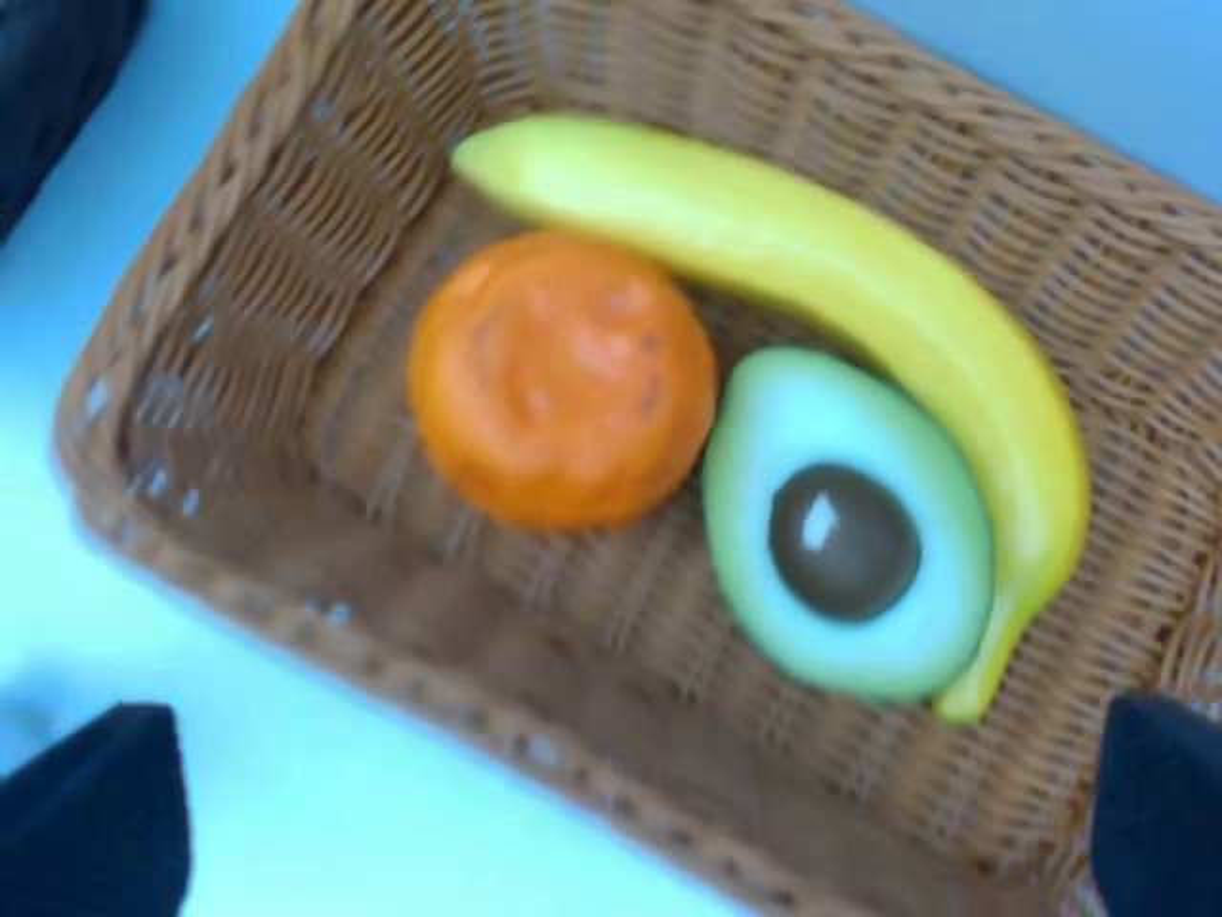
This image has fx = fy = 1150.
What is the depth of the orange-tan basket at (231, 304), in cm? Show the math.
Real size ≈ 18.7 cm
Opposite edges: (519, 769), (921, 50)
Size in pixels = √((921 − 519)² + (769 − 50)²) = 824 px
Distance from the camera = focal length × real size ÷ size in pixels = 1150 × 18.7 ÷ 824 = 26.1 cm
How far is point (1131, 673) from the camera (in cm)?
31.1
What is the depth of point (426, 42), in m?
0.291
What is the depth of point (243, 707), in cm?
30.8
